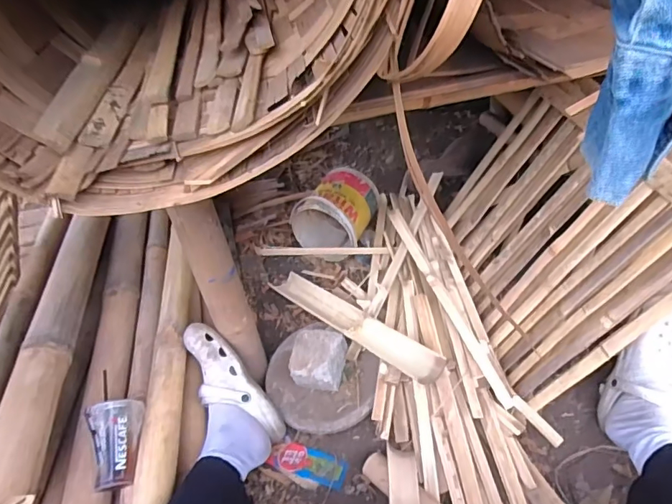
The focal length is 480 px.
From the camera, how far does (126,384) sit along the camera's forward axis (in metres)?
0.918

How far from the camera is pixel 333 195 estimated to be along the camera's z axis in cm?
118.6

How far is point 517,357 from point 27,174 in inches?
32.59

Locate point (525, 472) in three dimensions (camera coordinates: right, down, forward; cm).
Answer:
(32.4, 37.4, 80.2)

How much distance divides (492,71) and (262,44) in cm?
28.7

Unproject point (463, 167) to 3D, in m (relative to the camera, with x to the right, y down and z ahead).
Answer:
(0.353, -0.233, 1.309)

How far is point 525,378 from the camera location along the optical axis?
889 mm

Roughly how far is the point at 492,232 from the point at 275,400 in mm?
559

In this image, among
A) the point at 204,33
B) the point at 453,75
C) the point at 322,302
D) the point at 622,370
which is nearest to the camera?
the point at 453,75

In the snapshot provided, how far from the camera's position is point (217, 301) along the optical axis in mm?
842

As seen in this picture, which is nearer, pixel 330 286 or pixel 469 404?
pixel 469 404

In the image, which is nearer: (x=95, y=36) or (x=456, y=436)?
(x=95, y=36)

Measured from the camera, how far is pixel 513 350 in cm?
91.5

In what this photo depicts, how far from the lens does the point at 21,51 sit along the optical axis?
58.0cm

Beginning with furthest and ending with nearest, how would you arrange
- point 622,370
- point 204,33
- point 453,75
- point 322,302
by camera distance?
1. point 322,302
2. point 622,370
3. point 204,33
4. point 453,75

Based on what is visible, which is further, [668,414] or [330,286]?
[330,286]

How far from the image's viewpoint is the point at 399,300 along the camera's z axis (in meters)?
1.046

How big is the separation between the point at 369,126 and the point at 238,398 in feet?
3.793

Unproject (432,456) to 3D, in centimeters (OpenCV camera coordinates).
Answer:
(17.5, 37.0, 85.8)

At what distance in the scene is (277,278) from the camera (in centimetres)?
124.6

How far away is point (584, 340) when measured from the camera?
799 mm

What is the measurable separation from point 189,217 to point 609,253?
0.681 m

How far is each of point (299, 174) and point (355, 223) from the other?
447 mm
